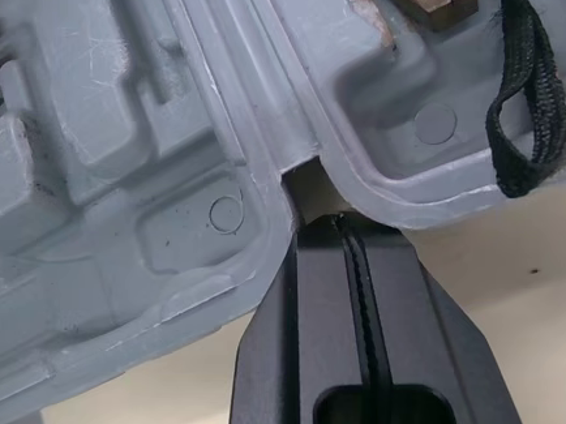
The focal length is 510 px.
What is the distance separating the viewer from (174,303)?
9.4 centimetres

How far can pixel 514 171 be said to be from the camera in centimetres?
7.3

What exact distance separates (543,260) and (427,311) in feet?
0.182

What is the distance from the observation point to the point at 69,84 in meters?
0.111

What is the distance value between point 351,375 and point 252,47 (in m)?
0.062

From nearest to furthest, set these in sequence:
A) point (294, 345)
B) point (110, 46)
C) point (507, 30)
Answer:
1. point (294, 345)
2. point (507, 30)
3. point (110, 46)

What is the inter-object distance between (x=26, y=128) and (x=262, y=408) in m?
0.090

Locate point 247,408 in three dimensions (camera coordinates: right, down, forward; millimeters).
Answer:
(-4, 23, 60)

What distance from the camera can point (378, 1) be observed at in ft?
0.334

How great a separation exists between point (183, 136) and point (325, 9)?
0.128 feet

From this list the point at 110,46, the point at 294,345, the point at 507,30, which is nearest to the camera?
the point at 294,345

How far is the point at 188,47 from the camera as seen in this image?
0.326ft

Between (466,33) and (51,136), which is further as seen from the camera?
(51,136)

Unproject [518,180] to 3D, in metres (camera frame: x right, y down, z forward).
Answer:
(0.034, -0.005, 0.073)

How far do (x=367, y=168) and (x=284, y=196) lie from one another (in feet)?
0.050

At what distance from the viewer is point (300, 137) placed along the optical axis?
0.090 m

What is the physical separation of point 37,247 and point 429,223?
96 millimetres

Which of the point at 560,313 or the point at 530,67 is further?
the point at 560,313

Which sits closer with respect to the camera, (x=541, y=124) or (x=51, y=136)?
(x=541, y=124)

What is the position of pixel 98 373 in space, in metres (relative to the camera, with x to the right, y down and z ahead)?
(-0.035, 0.030, 0.098)

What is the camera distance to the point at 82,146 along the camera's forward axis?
0.356ft

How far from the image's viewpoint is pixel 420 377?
2.40 inches

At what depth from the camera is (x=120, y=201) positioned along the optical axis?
4.76 inches
